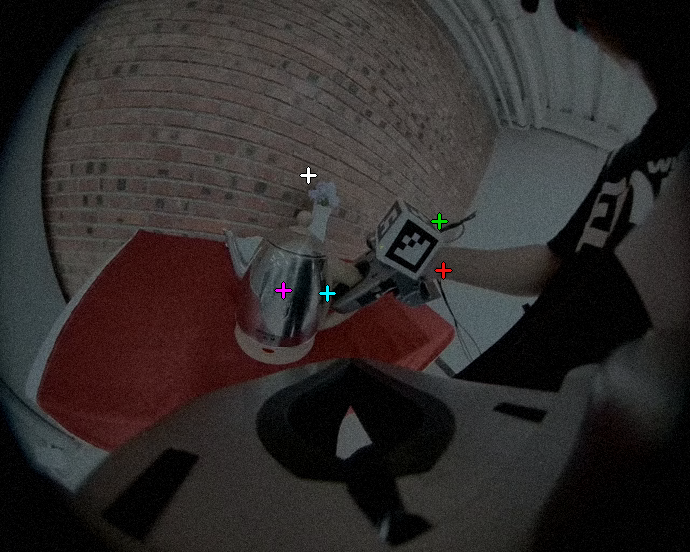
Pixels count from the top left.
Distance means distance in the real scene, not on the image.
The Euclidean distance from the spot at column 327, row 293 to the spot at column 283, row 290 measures 6.7 centimetres.
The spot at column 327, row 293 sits 24.6 centimetres from the camera.
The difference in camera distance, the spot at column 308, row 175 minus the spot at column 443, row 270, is 34.8 centimetres.
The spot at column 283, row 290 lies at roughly 20.8 centimetres from the camera.
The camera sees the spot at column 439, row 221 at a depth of 118.7 centimetres.
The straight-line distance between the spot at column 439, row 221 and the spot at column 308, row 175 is 109.3 centimetres.
